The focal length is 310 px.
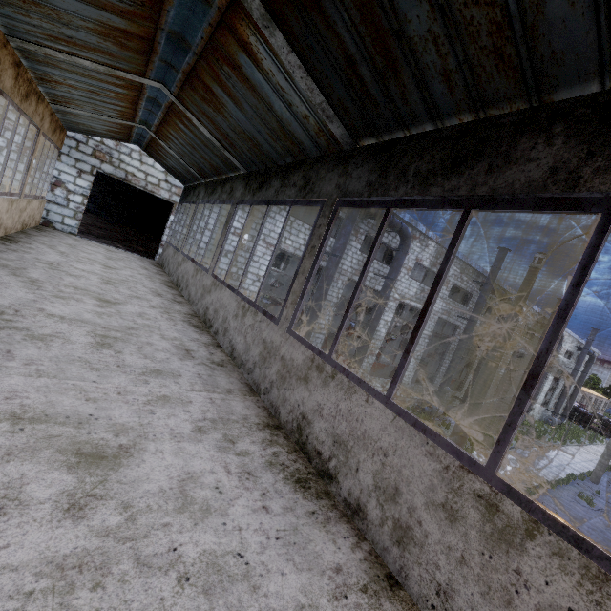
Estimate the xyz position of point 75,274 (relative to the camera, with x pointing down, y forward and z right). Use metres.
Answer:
(-0.56, 5.49, -4.13)

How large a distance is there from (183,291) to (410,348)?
6.36 meters

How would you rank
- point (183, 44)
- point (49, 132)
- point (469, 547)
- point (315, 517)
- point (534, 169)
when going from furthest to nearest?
point (49, 132)
point (183, 44)
point (315, 517)
point (534, 169)
point (469, 547)

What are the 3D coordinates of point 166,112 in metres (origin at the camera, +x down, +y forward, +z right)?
(-3.64, 5.75, -2.61)

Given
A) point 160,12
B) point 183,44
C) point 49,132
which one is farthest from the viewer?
point 49,132

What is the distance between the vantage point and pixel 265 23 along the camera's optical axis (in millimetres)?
2537

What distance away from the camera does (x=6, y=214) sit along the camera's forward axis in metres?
6.03

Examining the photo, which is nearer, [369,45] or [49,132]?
[369,45]

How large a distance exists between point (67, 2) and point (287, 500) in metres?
5.03

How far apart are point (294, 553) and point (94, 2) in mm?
5006

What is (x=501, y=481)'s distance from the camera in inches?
59.5

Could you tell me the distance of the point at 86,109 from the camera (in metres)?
6.64

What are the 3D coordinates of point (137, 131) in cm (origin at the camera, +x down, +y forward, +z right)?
(-460, 806, -442)

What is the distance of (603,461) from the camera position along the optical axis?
21375 millimetres

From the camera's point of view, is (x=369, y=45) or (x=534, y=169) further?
(x=369, y=45)

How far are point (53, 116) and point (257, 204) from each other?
6214 millimetres

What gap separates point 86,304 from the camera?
167 inches

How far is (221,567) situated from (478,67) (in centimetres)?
311

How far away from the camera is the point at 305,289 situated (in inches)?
130

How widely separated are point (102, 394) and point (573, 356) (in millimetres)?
50756

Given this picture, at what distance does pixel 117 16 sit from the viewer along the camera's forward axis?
10.5ft

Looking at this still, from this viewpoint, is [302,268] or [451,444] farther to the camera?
[302,268]

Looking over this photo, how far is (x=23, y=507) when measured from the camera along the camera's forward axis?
1395mm
